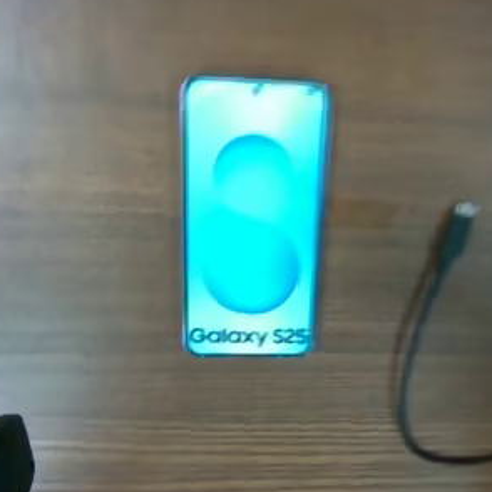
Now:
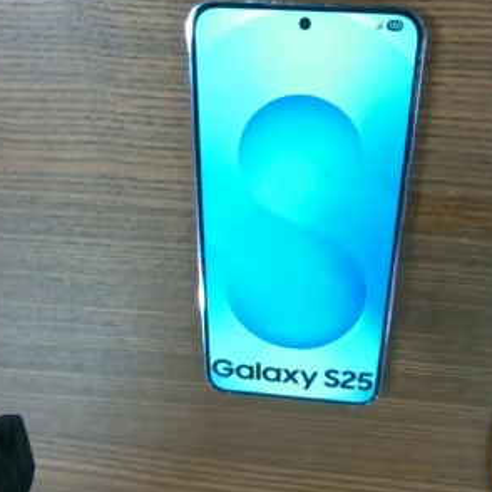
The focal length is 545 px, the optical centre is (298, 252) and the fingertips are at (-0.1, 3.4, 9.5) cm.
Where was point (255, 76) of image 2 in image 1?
[223, 123]
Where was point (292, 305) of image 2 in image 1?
[248, 280]
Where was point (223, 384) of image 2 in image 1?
[197, 348]
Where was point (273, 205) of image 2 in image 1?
[235, 207]
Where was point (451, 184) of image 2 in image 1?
[347, 192]
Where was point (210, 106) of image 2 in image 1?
[194, 143]
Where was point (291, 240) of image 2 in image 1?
[247, 231]
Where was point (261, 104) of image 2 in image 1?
[227, 141]
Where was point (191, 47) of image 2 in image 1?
[182, 105]
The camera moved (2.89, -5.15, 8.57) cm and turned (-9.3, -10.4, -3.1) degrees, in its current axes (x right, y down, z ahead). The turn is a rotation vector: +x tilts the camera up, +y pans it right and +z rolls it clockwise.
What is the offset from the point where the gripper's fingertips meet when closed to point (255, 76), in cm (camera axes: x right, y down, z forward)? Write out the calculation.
Match in image 1: (223, 123)
Lens distortion: small
Without the rotation = (223, 123) rotated by (9.3, 10.4, 3.1) degrees = (331, 25)
Shift in x = 331 - 255 = 76 px
Pixels from centre = 331 - 298 = 33 px
Depth = (focal length · move right - pixels from centre · move ahead) / shift = (545 · 2.89 - 33 · 8.57) / 76 = (1575.05 - 282.81) / 76 = 1292.24 / 76 = 17.0 cm
Right of the camera = (x - centre x) · depth / focal length = (255 - 298) · 17.0 / 545 = -1.3 cm
Down from the camera = (y - centre y) · depth / focal length = (76 - 252) · 17.0 / 545 = -5.5 cm
From the fingertips = (right, down, depth) - fingertips = (-1.3, -5.5, 17.0) - (-0.1, 3.4, 9.5) = (-1.2, -8.9, 7.5) cm
Between the fingers? no
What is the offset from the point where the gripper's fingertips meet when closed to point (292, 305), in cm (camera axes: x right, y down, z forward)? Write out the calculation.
Match in image 1: (248, 280)
Lens distortion: small
Without the rotation = (248, 280) rotated by (9.3, 10.4, 3.1) degrees = (348, 191)
Shift in y = 191 - 305 = -114 px
Pixels from centre = 191 - 252 = -61 px
Depth = (focal length · move down - pixels from centre · move ahead) / shift = (545 · (-5.15) - (-61) · 8.57) / (-114) = (-2806.75 - (-522.77)) / (-114) = -2283.98 / (-114) = 20.0 cm
Right of the camera = (x - centre x) · depth / focal length = (292 - 298) · 20.0 / 545 = -0.2 cm
Down from the camera = (y - centre y) · depth / focal length = (305 - 252) · 20.0 / 545 = 1.9 cm
From the fingertips = (right, down, depth) - fingertips = (-0.2, 1.9, 20.0) - (-0.1, 3.4, 9.5) = (-0.1, -1.5, 10.5) cm
Between the fingers? no
